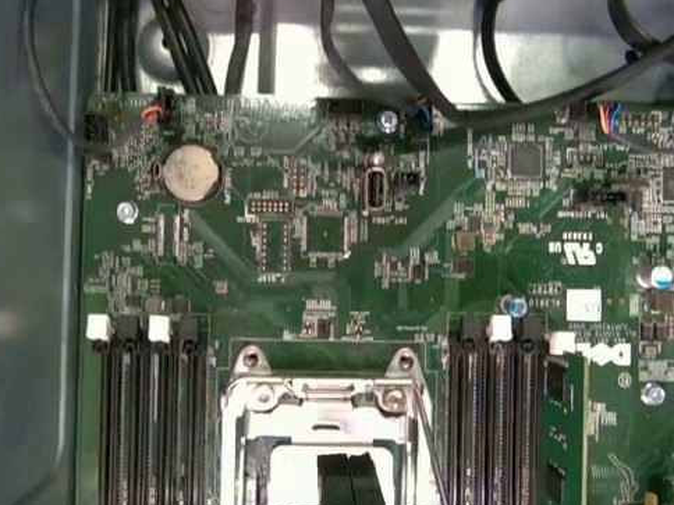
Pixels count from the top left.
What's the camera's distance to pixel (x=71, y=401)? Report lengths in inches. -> 7.5 inches
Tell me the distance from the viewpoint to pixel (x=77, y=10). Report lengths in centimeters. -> 19.2 centimeters
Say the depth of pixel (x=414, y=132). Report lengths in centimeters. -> 20.5 centimeters
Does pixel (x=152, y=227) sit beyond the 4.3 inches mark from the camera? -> yes
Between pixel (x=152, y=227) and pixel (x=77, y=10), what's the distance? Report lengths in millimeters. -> 82 millimeters
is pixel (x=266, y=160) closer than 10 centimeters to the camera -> no
